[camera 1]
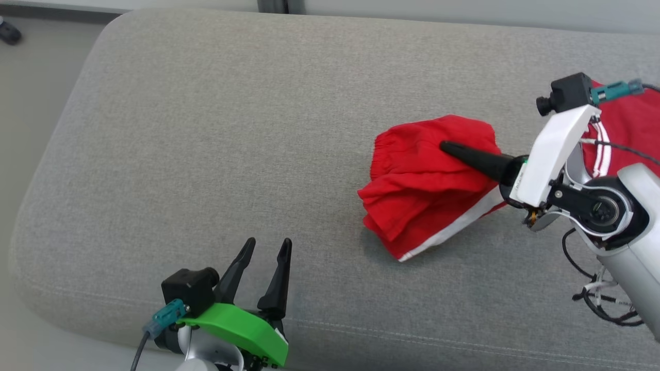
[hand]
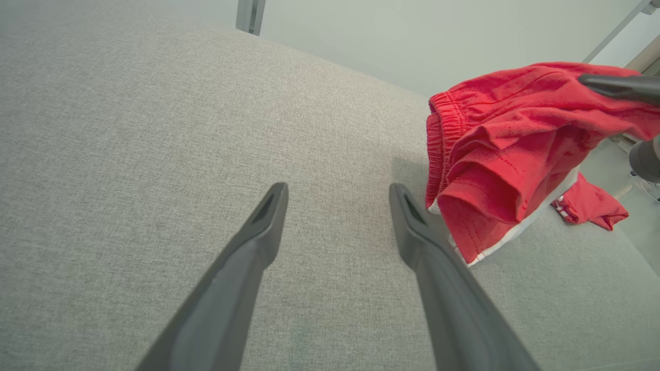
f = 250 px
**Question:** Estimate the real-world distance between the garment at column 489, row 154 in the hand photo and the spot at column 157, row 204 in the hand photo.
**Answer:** about 0.218 m

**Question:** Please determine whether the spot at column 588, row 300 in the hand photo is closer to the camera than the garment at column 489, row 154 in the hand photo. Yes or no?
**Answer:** no

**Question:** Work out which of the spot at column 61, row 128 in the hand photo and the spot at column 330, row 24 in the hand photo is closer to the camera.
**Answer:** the spot at column 61, row 128 in the hand photo

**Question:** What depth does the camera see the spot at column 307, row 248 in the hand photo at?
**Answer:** about 0.188 m

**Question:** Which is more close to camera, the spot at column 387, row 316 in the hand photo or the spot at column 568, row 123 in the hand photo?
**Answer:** the spot at column 568, row 123 in the hand photo

